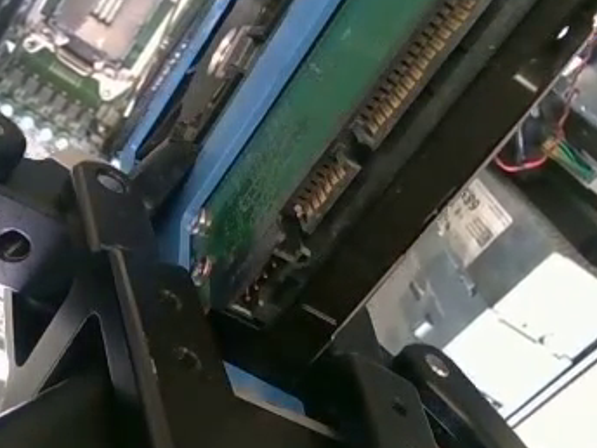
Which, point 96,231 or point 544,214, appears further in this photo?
point 544,214

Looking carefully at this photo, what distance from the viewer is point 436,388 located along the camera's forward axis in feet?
0.39

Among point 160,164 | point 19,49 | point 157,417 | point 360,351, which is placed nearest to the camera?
point 157,417

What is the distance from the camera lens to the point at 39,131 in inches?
17.50

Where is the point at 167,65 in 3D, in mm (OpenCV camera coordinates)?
(-85, -103, 436)

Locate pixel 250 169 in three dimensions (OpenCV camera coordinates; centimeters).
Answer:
(-0.9, -1.0, 12.3)

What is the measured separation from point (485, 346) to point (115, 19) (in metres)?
0.29

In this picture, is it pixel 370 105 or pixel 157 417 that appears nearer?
pixel 157 417

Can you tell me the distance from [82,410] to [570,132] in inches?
15.83

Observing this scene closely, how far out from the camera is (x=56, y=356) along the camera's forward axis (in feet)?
0.30

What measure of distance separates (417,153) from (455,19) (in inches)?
0.74

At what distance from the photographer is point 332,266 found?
0.11 m

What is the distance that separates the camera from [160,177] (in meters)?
0.14

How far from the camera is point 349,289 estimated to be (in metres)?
0.11

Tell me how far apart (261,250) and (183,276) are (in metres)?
0.01

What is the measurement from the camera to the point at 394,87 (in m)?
0.10

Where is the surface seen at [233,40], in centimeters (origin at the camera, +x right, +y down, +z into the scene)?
(-1.6, -4.4, 16.4)

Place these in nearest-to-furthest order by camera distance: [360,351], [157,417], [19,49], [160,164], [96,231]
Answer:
[157,417] < [96,231] < [360,351] < [160,164] < [19,49]

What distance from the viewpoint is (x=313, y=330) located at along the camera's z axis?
113 mm

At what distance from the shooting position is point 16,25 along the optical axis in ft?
1.34

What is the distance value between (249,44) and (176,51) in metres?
0.30

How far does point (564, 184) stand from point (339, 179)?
0.37 meters

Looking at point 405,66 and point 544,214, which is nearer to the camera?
point 405,66
